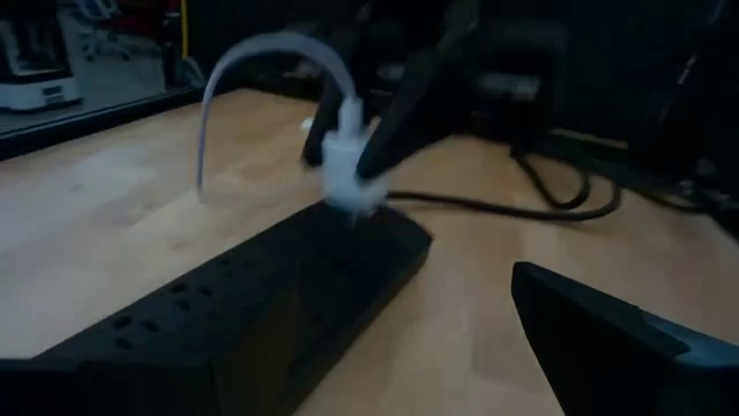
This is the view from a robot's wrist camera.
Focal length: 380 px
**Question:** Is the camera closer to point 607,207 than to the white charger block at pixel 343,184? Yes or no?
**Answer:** no

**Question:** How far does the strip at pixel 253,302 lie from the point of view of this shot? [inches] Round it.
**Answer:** The camera is 3 in from the strip at pixel 253,302.

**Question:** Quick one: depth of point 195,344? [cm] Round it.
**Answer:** Depth: 6 cm.

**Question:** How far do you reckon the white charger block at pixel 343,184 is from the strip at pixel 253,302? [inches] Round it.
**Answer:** They're about 5 in apart.

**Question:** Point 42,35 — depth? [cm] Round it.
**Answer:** It's about 222 cm away.

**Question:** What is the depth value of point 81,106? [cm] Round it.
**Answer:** Looks like 234 cm.

